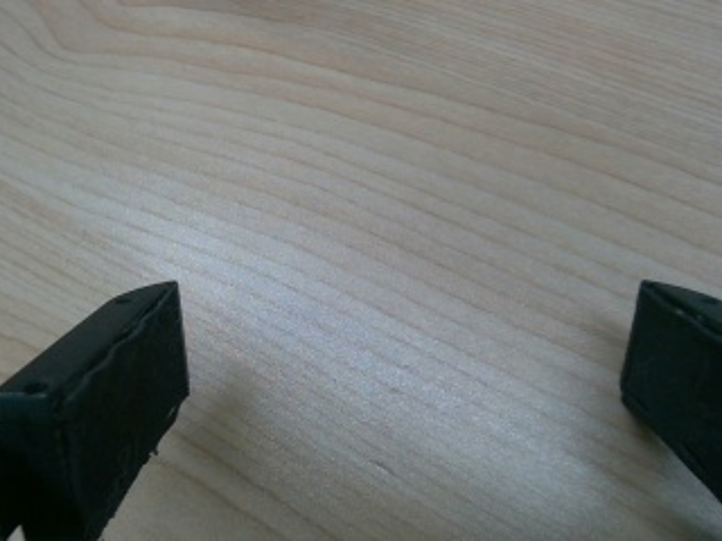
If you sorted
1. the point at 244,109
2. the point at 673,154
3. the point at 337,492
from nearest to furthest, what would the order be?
the point at 337,492, the point at 673,154, the point at 244,109

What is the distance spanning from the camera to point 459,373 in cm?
10.3

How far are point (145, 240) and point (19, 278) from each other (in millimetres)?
34

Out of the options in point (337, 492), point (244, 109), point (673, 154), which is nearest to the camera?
point (337, 492)

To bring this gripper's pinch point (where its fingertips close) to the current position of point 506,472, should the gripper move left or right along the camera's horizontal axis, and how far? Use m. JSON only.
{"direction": "right", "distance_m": 0.020}

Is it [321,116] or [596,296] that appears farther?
[321,116]

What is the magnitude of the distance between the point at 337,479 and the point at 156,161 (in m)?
0.096

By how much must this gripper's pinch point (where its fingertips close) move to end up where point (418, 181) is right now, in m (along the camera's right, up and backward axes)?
(0.006, 0.029, -0.010)

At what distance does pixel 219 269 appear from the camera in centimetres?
11.9

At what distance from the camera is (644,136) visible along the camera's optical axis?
12.2 centimetres

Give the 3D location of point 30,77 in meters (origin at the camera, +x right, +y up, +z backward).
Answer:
(-0.106, 0.062, -0.156)

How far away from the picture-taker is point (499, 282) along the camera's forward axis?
110 mm

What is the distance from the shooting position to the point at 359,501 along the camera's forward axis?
95mm

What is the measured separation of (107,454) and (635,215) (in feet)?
0.376

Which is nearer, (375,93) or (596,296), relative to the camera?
(596,296)

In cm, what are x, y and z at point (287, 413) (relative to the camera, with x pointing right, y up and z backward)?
(-1.5, -3.0, -10.4)

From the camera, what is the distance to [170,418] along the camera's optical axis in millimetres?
84

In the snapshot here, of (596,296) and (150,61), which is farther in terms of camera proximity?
(150,61)

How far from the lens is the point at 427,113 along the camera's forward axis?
132mm

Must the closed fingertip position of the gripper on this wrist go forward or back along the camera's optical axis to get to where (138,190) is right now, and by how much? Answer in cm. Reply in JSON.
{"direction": "forward", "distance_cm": 1.9}

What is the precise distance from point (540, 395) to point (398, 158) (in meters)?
0.066

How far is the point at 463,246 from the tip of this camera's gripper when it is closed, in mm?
19

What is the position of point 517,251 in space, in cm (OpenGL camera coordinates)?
(3.6, 0.4, -11.2)

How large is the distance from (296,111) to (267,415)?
83mm

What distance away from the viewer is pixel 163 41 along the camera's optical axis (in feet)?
0.512

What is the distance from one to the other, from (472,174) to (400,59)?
45 mm

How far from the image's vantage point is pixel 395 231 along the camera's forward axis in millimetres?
118
